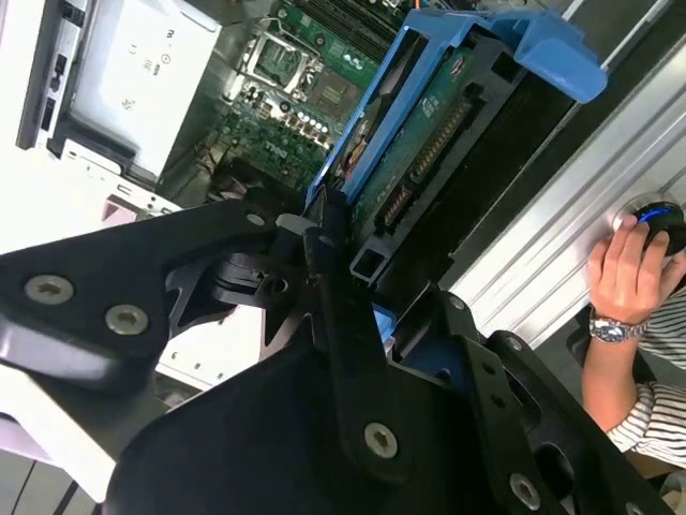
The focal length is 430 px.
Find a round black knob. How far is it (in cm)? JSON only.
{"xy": [662, 215], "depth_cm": 48.1}
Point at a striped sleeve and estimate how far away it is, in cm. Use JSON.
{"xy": [654, 429], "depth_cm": 68.3}
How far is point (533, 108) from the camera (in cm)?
10.5
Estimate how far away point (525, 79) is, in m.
0.102
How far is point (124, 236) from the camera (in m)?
0.083
